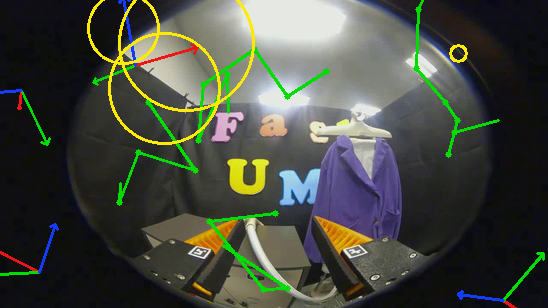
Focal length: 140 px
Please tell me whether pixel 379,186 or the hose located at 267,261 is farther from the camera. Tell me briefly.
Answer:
Probably pixel 379,186.
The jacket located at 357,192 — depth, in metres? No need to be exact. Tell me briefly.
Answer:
I'd estimate 0.45 m.
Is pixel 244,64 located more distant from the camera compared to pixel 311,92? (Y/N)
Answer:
N.
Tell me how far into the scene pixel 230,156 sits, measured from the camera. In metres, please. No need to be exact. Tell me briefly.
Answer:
Somewhere near 1.07 m.
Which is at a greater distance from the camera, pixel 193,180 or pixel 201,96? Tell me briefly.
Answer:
Pixel 201,96 sits farther back.
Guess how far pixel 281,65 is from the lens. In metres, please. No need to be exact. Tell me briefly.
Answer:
1.97 m.
